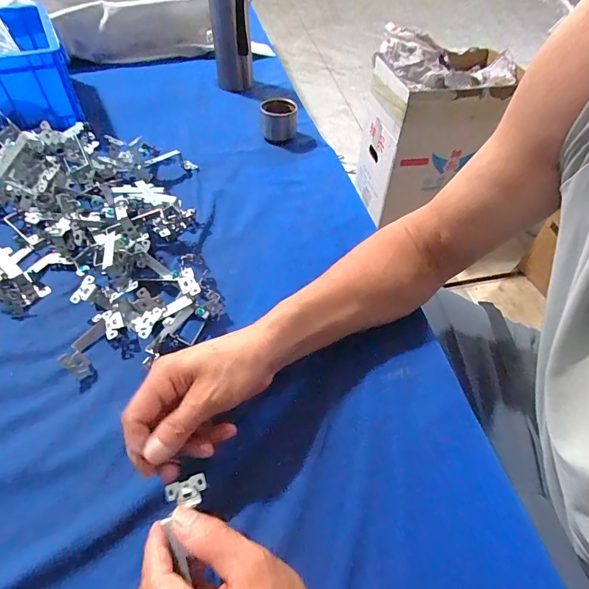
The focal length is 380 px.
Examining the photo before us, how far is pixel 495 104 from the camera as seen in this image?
1037mm

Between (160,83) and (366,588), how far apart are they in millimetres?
989

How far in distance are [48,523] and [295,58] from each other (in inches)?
111.78

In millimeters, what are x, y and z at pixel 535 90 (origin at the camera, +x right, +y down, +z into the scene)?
(169, -143, 264)

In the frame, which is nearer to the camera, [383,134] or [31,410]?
[31,410]

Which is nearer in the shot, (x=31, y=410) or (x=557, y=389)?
(x=557, y=389)

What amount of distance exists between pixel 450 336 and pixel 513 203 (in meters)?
0.24

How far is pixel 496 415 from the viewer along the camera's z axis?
454mm

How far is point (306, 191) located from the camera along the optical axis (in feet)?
1.94

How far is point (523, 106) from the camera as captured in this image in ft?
0.91

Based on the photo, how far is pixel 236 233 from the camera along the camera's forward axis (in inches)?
20.53

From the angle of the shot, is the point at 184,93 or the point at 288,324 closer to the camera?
the point at 288,324

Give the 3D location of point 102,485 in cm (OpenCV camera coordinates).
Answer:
(-15.9, 15.8, 31.4)

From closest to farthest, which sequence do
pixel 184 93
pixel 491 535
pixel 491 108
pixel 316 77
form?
pixel 491 535 < pixel 184 93 < pixel 491 108 < pixel 316 77

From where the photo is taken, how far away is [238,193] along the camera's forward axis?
1.877 feet

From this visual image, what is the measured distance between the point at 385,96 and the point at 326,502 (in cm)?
109.8

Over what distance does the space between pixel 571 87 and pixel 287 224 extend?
35.9 cm

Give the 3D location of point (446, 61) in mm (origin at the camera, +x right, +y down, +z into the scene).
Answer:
(453, -691, 1126)

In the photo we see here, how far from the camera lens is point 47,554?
281 mm

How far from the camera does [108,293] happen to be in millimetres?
419

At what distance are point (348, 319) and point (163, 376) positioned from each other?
18.2 cm

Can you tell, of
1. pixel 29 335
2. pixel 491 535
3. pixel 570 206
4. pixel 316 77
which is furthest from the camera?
pixel 316 77

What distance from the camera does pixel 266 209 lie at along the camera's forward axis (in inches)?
22.13
